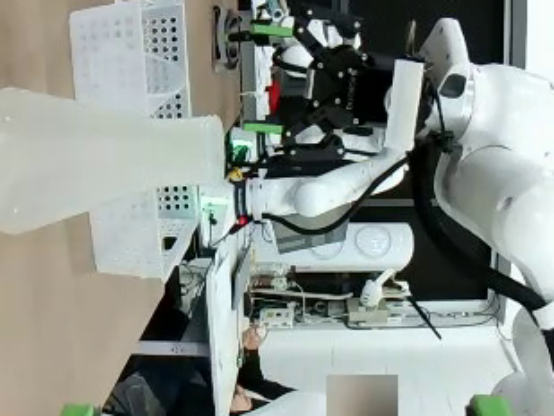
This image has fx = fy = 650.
> Report the depth value at the point at (x=171, y=63).
[A] 1.6 ft [B] 2.5 ft
[B]
> Could you estimate how far the point at (x=483, y=388) is from the camera?
[A] 4.0 ft [B] 13.7 ft [C] 2.2 ft [D] 7.4 ft
[B]
> I wonder if the point at (x=413, y=338) is further away from the camera than the point at (x=429, y=108).
[A] Yes [B] No
[A]
> Out of the point at (x=167, y=34) and the point at (x=373, y=244), which is closer in?
[A] the point at (x=167, y=34) [B] the point at (x=373, y=244)
[A]
